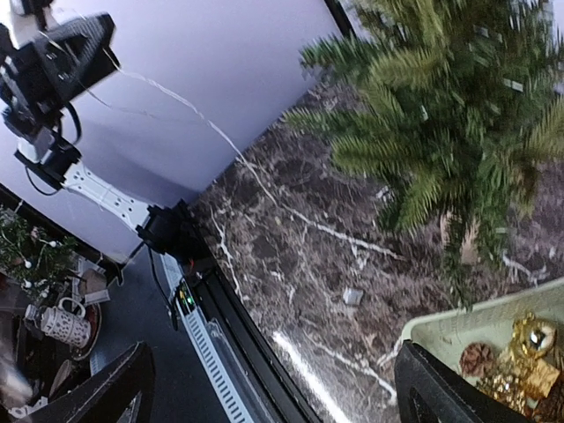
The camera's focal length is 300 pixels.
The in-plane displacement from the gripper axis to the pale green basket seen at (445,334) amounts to 207 mm right and 178 mm down.
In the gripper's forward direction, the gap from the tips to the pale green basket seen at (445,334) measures 149 mm.
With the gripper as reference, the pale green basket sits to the right.
